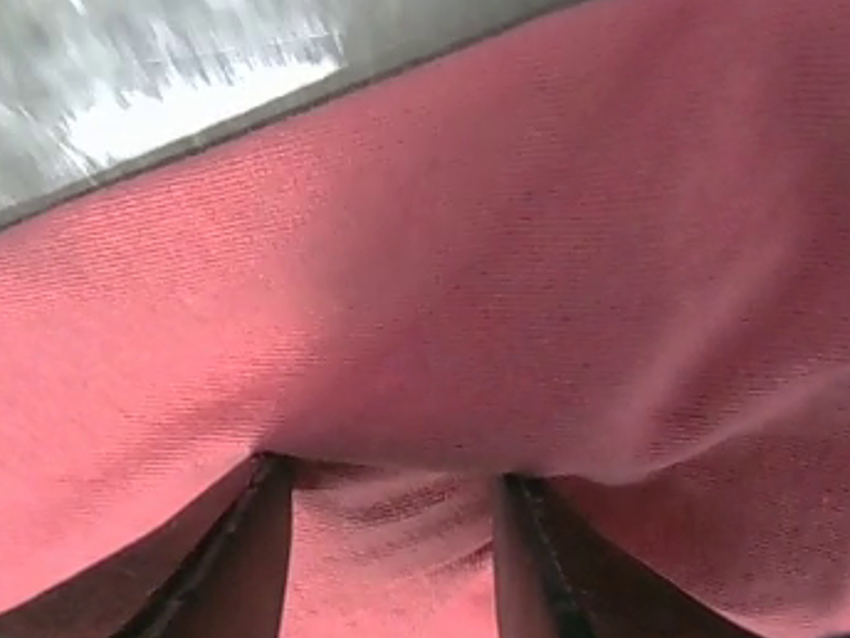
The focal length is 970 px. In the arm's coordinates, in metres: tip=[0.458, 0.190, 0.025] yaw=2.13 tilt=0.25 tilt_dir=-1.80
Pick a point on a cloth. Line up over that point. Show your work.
Cloth: pixel (784, 253)
Spot straight below the gripper: (388, 469)
Gap right in the picture: about 0.049 m
Gap up in the picture: about 0.045 m
Picture right, in the arm's axes = (cos(yaw), sin(yaw)) = (cos(2.13), sin(2.13)) = (-0.531, 0.848)
Picture up, in the arm's axes = (-sin(yaw), cos(yaw)) = (-0.848, -0.531)
Move = gap right * picture right + gap up * picture up = 0.049 * (-0.531, 0.848) + 0.045 * (-0.848, -0.531) = (-0.064, 0.018) m
Goal = tip + move = (0.458, 0.190) + (-0.064, 0.018) = (0.394, 0.208) m
Length of the move = sqrt((-0.064)^2 + 0.018^2) = 0.066 m
Lined up already (within 0.02 m)? 0.066 >= 0.02, so no
